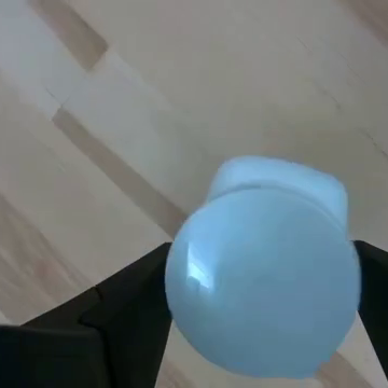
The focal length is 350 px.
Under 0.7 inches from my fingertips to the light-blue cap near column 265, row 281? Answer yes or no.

No.

